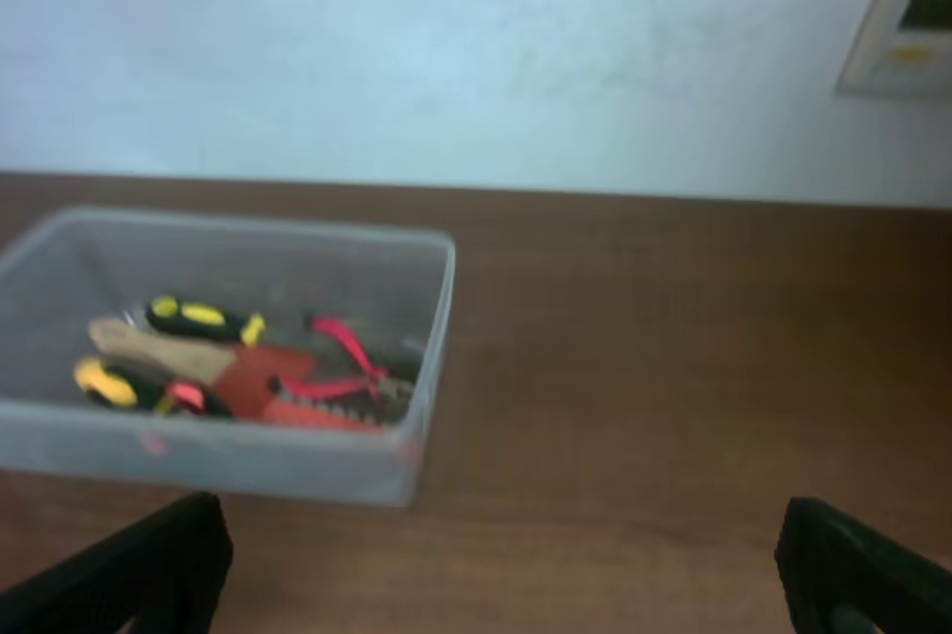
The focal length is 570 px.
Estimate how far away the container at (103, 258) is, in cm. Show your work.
Real size ≈ 19.9 cm
Edge pixels: (182, 484), (205, 217)
Size in pixels = √((205 - 182)² + (484 - 217)²) = 268 px
Depth = focal length · real size / size in pixels = 570 · 19.9 / 268 = 42.3 cm
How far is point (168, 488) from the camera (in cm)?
38.7
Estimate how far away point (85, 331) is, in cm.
46.5
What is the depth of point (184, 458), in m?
0.34
